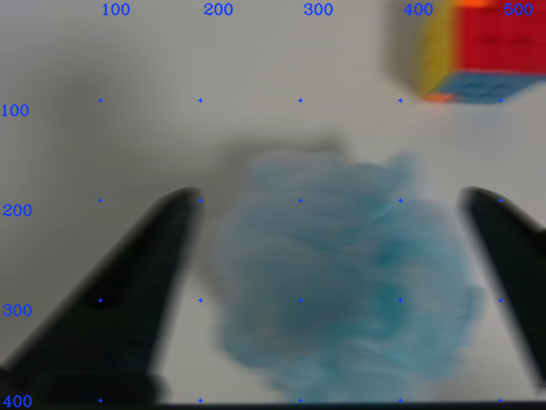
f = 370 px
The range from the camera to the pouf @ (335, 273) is 142 millimetres.
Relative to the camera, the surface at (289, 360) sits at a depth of 153 millimetres.
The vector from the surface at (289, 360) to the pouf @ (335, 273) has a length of 43 millimetres.
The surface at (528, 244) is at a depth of 86 millimetres.
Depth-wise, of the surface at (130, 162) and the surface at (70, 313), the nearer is the surface at (70, 313).
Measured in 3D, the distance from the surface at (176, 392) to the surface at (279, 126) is 197 millimetres.
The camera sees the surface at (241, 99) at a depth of 258 millimetres.
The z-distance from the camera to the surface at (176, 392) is 258 millimetres.
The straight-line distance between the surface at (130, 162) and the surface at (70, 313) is 205 millimetres.
